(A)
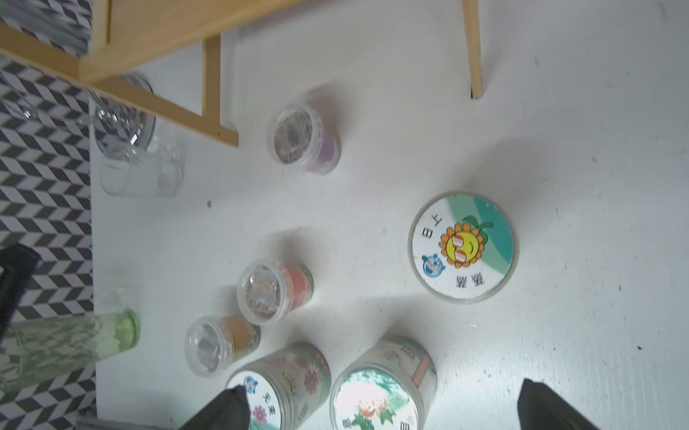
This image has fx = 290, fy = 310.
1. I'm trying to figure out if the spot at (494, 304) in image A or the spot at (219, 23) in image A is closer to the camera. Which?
spot at (219, 23) in image A
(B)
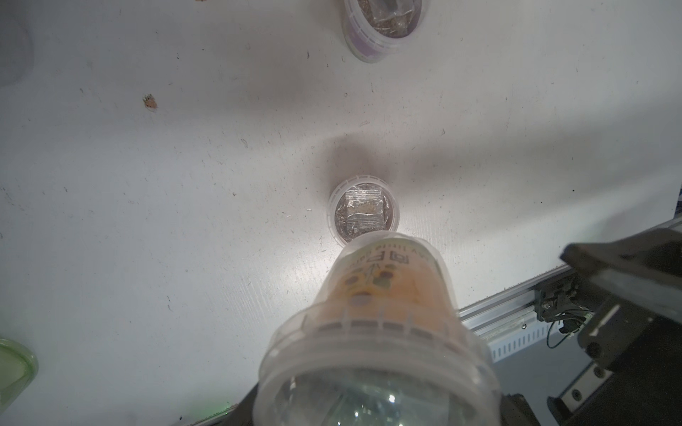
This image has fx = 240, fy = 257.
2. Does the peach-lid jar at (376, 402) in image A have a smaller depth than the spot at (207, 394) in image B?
yes
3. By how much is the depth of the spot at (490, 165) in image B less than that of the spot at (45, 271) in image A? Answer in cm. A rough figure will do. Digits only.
22
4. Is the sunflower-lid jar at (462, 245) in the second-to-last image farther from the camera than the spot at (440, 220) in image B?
no
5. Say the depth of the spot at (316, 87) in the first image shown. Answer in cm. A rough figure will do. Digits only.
38
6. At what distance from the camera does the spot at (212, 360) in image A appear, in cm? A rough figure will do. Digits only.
34
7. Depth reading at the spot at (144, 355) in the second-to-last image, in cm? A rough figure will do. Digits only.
47
